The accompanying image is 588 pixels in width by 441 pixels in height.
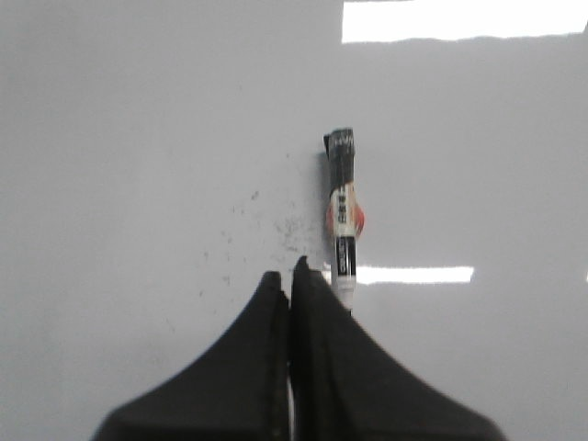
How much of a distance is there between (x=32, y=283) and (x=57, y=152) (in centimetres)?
10.4

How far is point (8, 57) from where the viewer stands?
1.249ft

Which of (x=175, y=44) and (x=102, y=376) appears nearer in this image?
(x=102, y=376)

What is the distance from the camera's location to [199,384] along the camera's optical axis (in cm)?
6.6

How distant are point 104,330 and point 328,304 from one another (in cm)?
28.5

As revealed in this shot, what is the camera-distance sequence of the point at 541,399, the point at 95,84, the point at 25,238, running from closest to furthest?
the point at 541,399, the point at 25,238, the point at 95,84

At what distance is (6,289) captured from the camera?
340mm

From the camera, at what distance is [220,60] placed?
0.381 m

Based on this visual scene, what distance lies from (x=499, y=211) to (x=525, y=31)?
0.160m

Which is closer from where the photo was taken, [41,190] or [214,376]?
[214,376]

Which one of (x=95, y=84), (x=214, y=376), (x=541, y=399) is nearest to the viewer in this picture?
(x=214, y=376)

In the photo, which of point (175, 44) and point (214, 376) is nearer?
point (214, 376)

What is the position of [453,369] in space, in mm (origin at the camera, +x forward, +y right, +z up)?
(328, 115, -123)

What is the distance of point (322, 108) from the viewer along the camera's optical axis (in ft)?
1.220

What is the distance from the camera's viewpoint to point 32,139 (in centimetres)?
36.6

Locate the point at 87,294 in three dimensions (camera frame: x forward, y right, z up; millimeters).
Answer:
(339, -155, -71)

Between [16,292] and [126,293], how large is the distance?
81 mm

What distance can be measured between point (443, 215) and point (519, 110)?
0.361 feet

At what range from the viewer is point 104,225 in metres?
0.351

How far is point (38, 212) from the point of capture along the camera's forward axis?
35.3 cm

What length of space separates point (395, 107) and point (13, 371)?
1.156ft

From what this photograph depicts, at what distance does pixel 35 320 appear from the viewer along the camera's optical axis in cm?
33.5

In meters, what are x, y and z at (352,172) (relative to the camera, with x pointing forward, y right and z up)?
(0.330, 0.042, 0.020)
